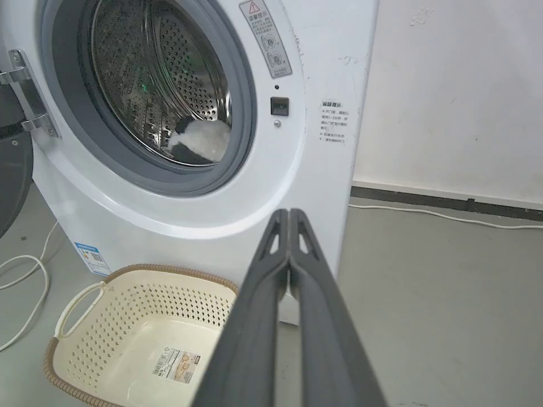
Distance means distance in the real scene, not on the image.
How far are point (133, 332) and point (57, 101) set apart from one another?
47.4 centimetres

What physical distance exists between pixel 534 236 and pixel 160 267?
1.025 m

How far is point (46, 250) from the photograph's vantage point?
84.6 cm

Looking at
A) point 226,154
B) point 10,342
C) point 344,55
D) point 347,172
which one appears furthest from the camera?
point 10,342

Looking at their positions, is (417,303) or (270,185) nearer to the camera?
(270,185)

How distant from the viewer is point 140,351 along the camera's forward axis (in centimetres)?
57.8

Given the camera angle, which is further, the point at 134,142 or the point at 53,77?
the point at 134,142

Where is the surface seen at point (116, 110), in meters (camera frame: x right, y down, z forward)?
(-0.292, -0.176, 0.525)

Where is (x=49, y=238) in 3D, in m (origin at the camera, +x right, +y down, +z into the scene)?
(-0.705, 0.112, 0.885)

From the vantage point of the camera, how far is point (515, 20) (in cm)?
58.2

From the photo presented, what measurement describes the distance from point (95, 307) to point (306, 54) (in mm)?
563

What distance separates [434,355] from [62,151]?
0.818 m

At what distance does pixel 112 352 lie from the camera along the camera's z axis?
56.1cm

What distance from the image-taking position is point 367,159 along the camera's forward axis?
89.1 centimetres

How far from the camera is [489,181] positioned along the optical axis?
797 millimetres

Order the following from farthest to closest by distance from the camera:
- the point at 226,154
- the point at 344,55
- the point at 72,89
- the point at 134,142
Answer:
the point at 134,142
the point at 72,89
the point at 226,154
the point at 344,55

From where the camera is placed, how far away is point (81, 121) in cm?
45.7

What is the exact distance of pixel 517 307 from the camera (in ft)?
1.983

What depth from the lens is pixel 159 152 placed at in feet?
1.851

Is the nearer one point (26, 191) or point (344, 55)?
point (344, 55)

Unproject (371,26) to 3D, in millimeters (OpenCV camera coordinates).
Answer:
(91, -162, 245)

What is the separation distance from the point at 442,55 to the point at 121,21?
723mm

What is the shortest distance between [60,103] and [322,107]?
0.419 m
